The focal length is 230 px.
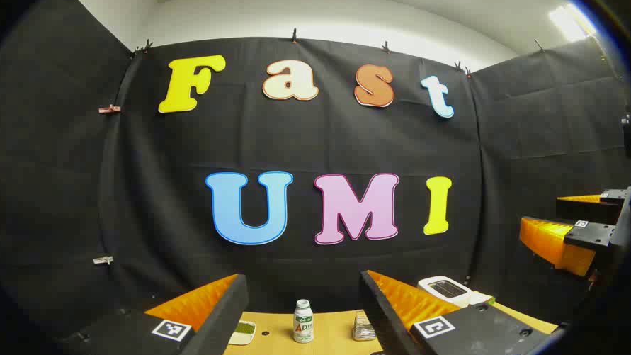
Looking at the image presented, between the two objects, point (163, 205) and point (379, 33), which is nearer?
point (163, 205)

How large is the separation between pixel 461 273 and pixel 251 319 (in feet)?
3.45

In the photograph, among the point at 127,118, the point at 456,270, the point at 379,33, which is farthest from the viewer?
the point at 379,33

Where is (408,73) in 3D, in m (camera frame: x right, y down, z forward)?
(0.507, -0.623, 1.023)

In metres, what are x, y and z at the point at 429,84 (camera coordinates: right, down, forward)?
(0.632, -0.563, 1.028)

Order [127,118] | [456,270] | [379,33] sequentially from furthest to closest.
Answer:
[379,33], [456,270], [127,118]

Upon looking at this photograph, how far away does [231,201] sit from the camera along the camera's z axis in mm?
811

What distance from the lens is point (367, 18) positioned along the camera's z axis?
3.939ft

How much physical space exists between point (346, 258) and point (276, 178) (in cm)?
45.7

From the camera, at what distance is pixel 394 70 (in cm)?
101.4

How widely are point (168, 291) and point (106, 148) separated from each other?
74.9 cm

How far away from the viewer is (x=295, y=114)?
2.928ft

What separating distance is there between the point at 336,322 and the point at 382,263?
337 millimetres

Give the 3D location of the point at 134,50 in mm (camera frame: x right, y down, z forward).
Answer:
(-1063, -859, 812)

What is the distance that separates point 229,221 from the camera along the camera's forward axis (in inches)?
31.70

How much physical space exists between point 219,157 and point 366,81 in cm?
78.1

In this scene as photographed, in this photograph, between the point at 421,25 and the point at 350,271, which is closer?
the point at 350,271

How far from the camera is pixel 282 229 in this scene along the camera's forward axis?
2.737 feet

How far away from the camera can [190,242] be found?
754 millimetres

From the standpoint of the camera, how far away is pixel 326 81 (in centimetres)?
92.8

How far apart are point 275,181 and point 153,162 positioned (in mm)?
520

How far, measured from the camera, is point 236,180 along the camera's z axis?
2.688ft

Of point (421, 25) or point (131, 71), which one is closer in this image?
point (131, 71)
